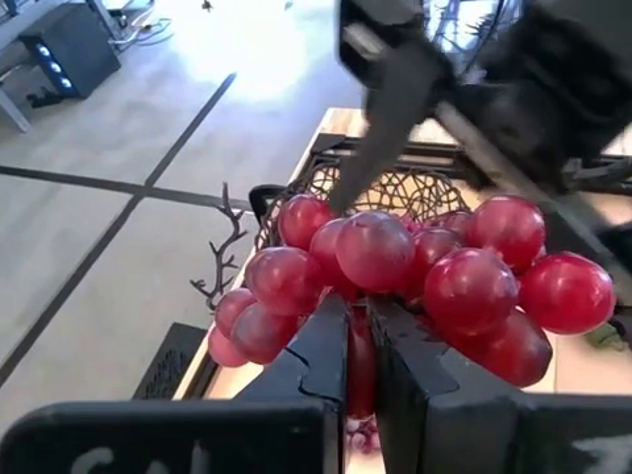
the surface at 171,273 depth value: 188.2 centimeters
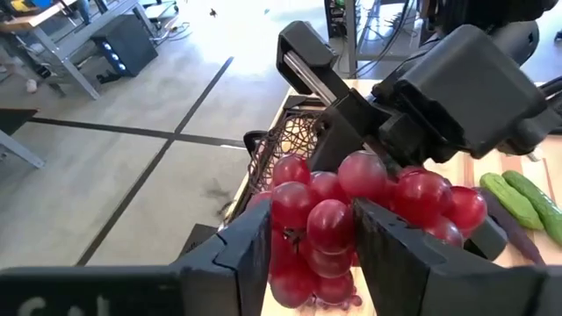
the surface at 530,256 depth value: 49.1 centimeters
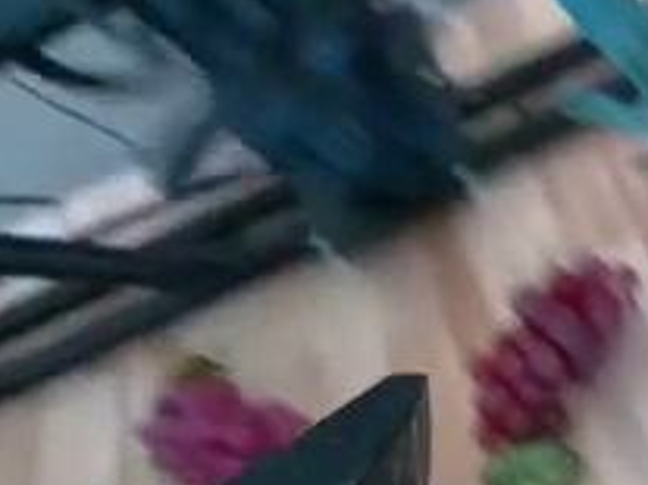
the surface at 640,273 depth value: 58.4 centimeters
